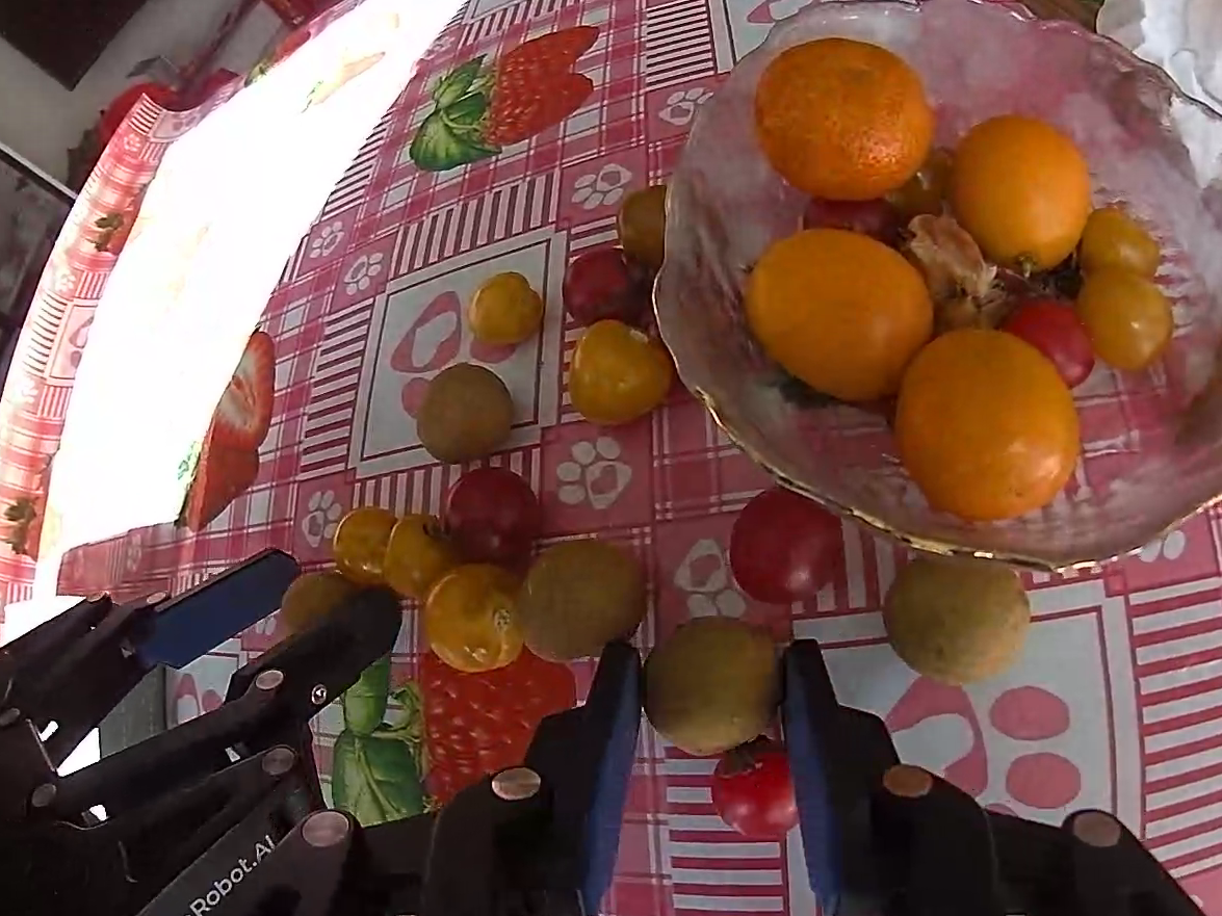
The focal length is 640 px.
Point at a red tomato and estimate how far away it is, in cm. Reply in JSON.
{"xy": [783, 545], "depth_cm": 11.9}
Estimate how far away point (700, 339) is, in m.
0.108
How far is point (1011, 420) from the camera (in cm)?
9.6
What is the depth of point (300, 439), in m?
0.187
